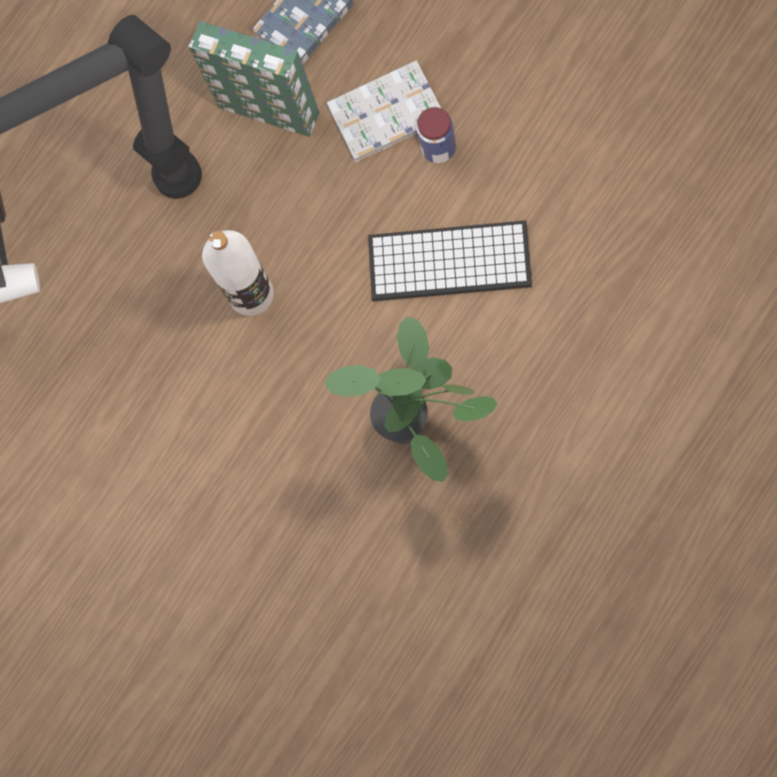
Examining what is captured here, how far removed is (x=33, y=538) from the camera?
10.178ft

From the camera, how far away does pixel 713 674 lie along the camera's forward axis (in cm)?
291.2

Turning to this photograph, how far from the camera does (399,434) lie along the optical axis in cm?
298.1

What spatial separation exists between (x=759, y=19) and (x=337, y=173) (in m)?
0.865

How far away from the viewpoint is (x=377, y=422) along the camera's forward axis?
299.1 cm

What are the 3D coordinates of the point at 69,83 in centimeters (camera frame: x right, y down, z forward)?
(-53.7, -51.3, 280.5)

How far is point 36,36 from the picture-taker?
3363mm

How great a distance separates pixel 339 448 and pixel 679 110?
0.916m

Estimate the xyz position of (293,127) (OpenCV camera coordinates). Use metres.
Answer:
(-0.184, -0.506, 3.224)

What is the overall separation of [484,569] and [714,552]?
410mm

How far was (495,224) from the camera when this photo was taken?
3.146 m

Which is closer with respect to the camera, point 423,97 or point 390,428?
point 390,428

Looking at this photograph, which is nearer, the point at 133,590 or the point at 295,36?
the point at 133,590

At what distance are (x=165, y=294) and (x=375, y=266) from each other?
1.346ft

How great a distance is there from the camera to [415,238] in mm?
3153

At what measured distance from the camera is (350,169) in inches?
126.77

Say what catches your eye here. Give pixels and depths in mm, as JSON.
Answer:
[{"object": "book", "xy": [382, 110], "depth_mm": 3224}, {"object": "bottle", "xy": [238, 272], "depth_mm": 2940}]
